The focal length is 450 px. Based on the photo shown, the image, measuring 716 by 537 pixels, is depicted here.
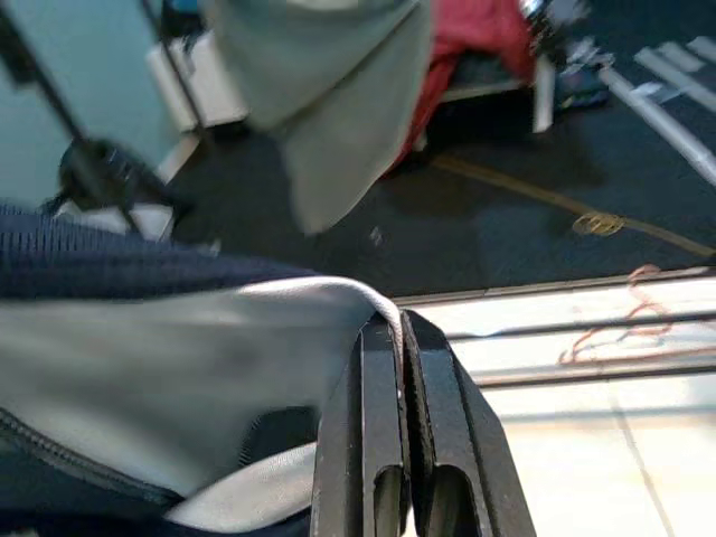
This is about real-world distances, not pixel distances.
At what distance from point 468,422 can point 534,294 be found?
97.9 centimetres

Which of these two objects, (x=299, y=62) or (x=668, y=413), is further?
(x=668, y=413)

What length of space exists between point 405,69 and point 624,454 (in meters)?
0.744

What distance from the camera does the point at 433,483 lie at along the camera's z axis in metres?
0.068

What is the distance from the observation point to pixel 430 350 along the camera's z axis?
8.4 cm

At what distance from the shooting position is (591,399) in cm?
82.1

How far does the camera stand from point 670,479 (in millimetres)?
714

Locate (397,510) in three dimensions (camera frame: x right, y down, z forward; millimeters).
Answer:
(6, 37, 66)

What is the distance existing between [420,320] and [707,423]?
0.932 metres

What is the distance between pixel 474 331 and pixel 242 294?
2.968ft

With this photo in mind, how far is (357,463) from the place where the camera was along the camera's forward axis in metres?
0.067

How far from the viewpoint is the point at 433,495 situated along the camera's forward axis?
6.8cm

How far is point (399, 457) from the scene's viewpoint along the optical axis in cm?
6.7

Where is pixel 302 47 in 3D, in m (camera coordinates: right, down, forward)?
(-0.047, -0.179, 0.374)

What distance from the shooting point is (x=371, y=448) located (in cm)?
6.8

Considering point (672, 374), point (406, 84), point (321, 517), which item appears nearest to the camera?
point (321, 517)

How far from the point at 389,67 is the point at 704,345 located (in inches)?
33.91

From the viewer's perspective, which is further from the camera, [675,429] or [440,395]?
[675,429]

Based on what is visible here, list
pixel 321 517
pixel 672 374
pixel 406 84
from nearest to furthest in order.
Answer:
pixel 321 517
pixel 406 84
pixel 672 374

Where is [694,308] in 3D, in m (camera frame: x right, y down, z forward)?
(0.674, 0.095, 0.896)

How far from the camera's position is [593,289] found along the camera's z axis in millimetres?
962

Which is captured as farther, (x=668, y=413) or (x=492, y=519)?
(x=668, y=413)
